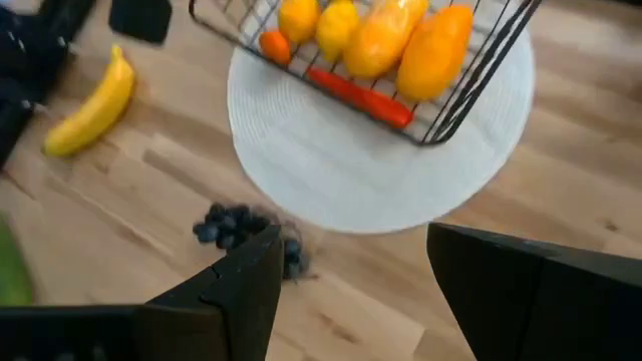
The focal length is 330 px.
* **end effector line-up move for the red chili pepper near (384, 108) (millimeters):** right: 52, then up: 4
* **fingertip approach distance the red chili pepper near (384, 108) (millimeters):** 271
